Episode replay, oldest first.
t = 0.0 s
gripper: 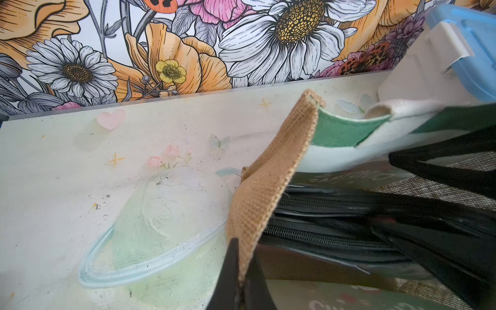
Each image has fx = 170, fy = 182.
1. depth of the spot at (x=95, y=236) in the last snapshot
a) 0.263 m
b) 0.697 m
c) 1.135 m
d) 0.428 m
a
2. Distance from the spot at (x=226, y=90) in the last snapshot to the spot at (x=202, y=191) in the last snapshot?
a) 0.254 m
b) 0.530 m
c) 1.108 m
a
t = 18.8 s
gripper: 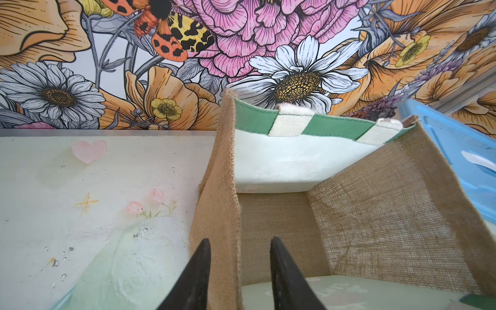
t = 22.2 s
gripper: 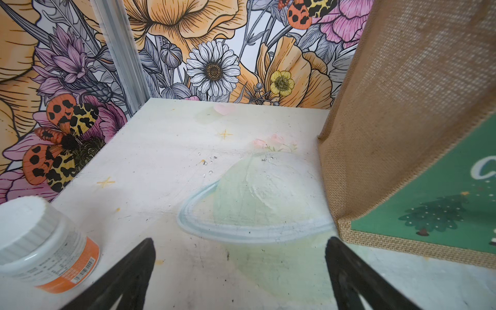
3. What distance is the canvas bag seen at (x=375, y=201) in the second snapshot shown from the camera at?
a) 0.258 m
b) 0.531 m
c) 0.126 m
a
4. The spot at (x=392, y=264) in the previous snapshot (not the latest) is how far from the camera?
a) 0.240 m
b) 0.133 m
a
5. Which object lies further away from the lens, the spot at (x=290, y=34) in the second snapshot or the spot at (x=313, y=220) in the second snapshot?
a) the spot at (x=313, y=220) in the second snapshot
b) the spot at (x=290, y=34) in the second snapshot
a
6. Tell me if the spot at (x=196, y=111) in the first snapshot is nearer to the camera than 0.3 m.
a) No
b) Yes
a
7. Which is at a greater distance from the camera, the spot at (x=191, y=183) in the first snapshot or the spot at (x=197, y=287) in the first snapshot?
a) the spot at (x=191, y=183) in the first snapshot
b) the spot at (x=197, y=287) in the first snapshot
a
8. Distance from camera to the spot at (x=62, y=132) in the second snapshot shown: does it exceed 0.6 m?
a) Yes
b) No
b
